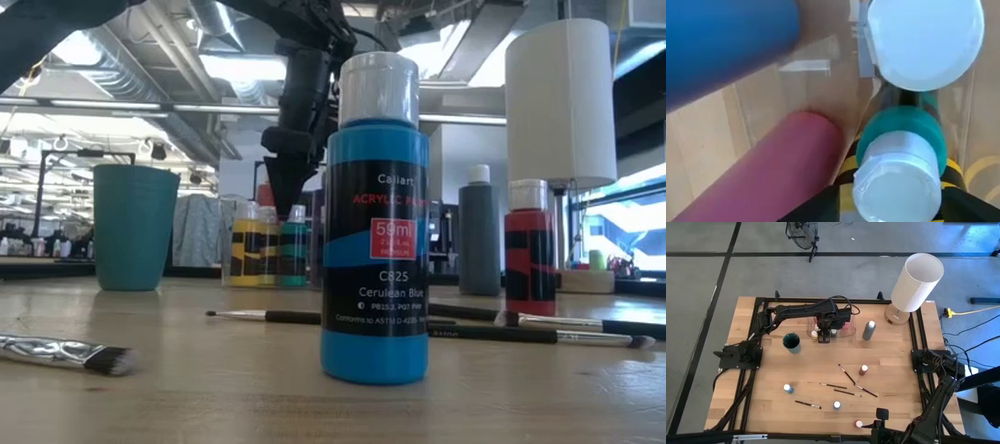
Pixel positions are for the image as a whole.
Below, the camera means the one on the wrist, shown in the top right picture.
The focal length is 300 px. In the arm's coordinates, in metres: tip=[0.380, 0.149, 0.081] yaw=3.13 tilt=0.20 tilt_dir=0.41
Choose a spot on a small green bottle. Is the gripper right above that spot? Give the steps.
Small green bottle: pixel (898, 135)
Spot straight below the gripper: (890, 199)
Offset right in the picture ≈ 0.003 m
Offset up in the picture ≈ 0.027 m
Picture right, in the arm's axes = (cos(yaw), sin(yaw)) = (cos(3.13), sin(3.13)) = (-1.000, 0.012)
Picture up, in the arm's axes = (-sin(yaw), cos(yaw)) = (-0.012, -1.000)
Move = offset right × picture right + offset up × picture up = 0.003 × (-1.000, 0.012) + 0.027 × (-0.012, -1.000) = (-0.003, -0.027) m
Goal = tip + move = (0.380, 0.149) + (-0.003, -0.027) = (0.377, 0.122) m
Distance to move = √((-0.003)² + (-0.027)²) = 0.027 m
Lined up (within 0.02 m)? 0.027 ≥ 0.02, so no
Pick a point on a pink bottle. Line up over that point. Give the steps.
Pink bottle: pixel (750, 209)
Spot straight below the gripper: (890, 199)
Offset right in the picture ≈ -0.048 m
Offset up in the picture ≈ -0.002 m
Picture right, in the arm's axes = (cos(yaw), sin(yaw)) = (cos(3.13), sin(3.13)) = (-1.000, 0.012)
Picture up, in the arm's axes = (-sin(yaw), cos(yaw)) = (-0.012, -1.000)
Move = offset right × picture right + offset up × picture up = -0.048 × (-1.000, 0.012) + (-0.002) × (-0.012, -1.000) = (0.048, 0.001) m
Goal = tip + move = (0.380, 0.149) + (0.048, 0.001) = (0.428, 0.150) m
Distance to move = √(0.048² + 0.001²) = 0.048 m
Lined up before moving (within 0.02 m)? 0.048 ≥ 0.02, so no
